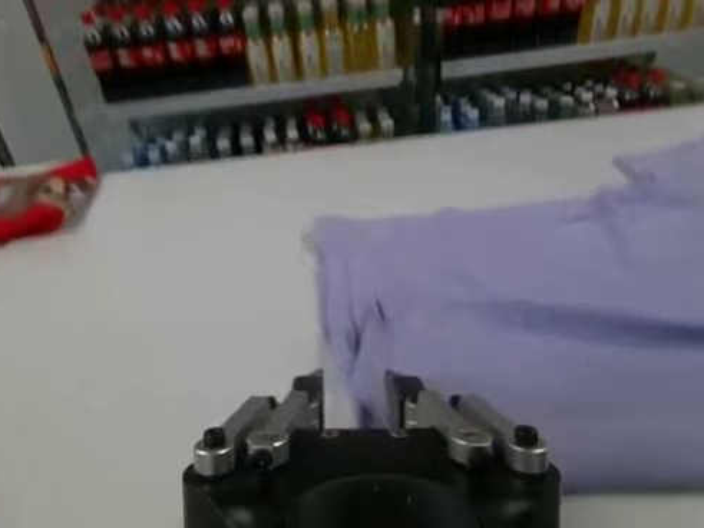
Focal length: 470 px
Question: Compare the point at (581,158) with the point at (409,302): which one is closer to the camera?
Answer: point at (409,302)

Question: When you look at this photo, can you tell me which of the two, the point at (534,352) or the point at (46,195), is positioned farther away from the camera that took it?
Answer: point at (46,195)

Question: Could you estimate how far the point at (56,63) is from the camera, in m? Leave out the unit.
Answer: 1.156

